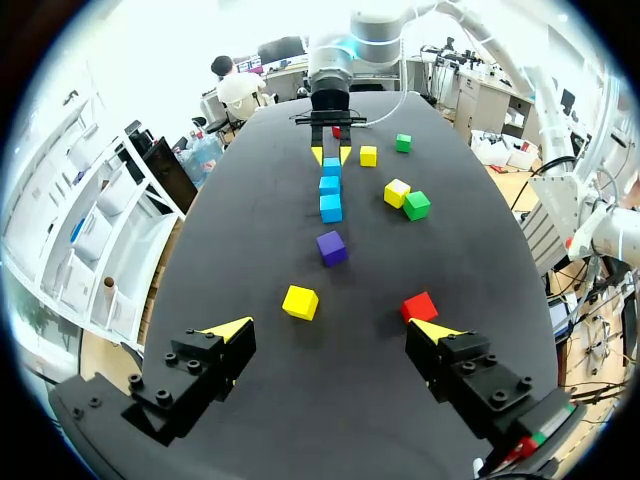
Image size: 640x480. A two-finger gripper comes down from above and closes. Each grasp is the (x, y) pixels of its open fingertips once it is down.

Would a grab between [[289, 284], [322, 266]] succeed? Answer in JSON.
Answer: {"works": false, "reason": "finger_hits_object"}

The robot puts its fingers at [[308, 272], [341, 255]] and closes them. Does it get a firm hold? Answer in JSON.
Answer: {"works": false, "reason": "finger_hits_object"}

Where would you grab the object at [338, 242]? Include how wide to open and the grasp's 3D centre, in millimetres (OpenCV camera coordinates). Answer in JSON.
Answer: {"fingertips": [[314, 259], [349, 245]], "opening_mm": 52, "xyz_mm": [3, 11, 286]}

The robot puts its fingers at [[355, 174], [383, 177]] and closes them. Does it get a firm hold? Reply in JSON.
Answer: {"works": false, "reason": "misses"}

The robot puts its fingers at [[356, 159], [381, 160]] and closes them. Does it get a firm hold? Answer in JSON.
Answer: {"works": true}

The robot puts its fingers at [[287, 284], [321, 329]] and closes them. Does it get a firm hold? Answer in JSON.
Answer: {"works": true}

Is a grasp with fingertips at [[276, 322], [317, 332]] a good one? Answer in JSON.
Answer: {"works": false, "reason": "slips"}

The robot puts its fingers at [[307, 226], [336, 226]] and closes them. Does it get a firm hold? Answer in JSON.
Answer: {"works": false, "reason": "slips"}

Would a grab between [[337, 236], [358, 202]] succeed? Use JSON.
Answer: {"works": false, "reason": "slips"}

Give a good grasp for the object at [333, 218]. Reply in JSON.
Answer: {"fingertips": [[316, 214], [347, 210]]}

